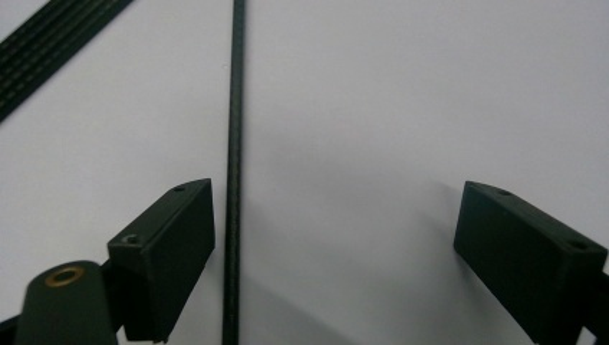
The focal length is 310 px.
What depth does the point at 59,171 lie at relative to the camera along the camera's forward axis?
0.388ft

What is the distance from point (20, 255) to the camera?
107 millimetres

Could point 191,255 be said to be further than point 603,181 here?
No

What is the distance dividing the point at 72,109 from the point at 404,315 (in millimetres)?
151

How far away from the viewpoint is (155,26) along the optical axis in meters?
0.147

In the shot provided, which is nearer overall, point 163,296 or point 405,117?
point 163,296

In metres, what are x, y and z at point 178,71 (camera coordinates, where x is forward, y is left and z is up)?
(0.136, 0.055, 0.044)

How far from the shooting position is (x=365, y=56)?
140 mm

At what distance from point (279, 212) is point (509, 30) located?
138mm

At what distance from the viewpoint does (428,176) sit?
0.119 metres

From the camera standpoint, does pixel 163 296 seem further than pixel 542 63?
No

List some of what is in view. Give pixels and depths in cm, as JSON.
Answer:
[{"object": "rod strip", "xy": [58, 43], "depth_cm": 13.8}]

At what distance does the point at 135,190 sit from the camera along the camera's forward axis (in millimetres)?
115

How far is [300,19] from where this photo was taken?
14.9 cm

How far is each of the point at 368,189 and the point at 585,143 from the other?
92mm

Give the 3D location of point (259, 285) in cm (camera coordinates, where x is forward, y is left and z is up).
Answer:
(10.4, 1.5, -3.8)

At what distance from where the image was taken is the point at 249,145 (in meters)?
0.123

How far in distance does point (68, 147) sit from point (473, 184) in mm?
145
